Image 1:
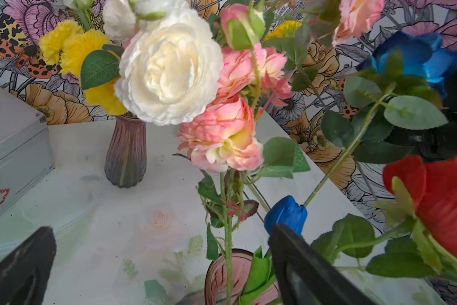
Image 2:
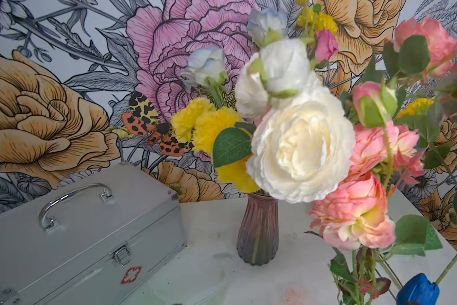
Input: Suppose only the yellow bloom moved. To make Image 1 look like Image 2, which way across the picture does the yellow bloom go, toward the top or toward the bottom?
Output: toward the bottom
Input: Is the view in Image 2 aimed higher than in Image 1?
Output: yes
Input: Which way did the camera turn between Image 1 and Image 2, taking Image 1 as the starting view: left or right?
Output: left
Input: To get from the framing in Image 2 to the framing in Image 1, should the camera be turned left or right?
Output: right
